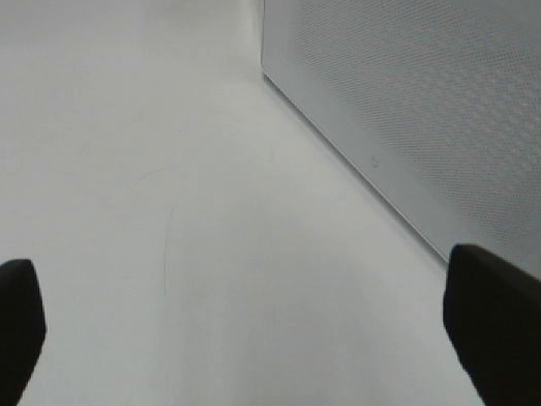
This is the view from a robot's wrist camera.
What's the depth to point [203, 310]? [millimeters] Roughly is fine. -> approx. 385 mm
What's the depth to point [483, 339]? [millimeters] Roughly is fine. -> approx. 111 mm
What's the depth to point [76, 318]? [millimeters] Roughly is fine. -> approx. 376 mm
What's the depth to point [277, 114]? [millimeters] Roughly is fine. -> approx. 516 mm
What's the depth to point [187, 335]? [millimeters] Roughly is fine. -> approx. 373 mm
What's the depth to point [198, 181]? [millimeters] Roughly is fine. -> approx. 459 mm
Depth to point [6, 243], please. [millimeters] Roughly is fine. -> approx. 411 mm
So how far is point [76, 318] from point [6, 243]? [millimeters] Roughly is fine. -> approx. 95 mm
